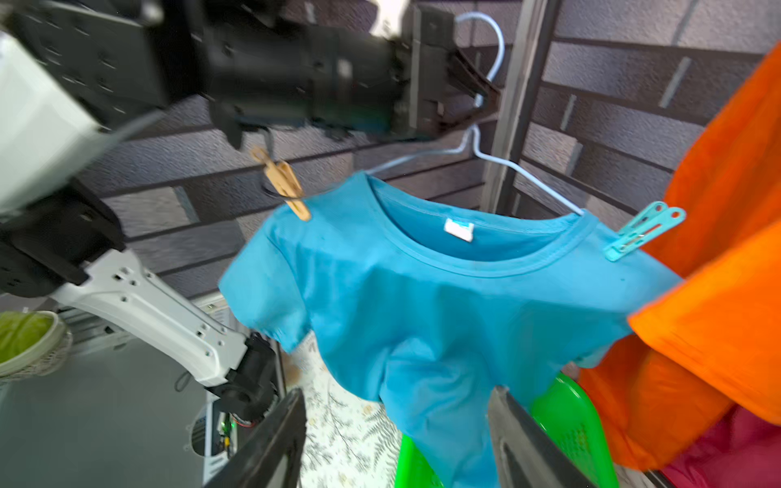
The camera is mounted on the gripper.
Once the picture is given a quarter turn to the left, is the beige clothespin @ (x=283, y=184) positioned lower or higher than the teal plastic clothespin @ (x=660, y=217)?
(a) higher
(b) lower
(b) lower
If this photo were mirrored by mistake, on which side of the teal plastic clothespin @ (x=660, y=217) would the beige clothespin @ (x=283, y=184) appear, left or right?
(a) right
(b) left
(a) right
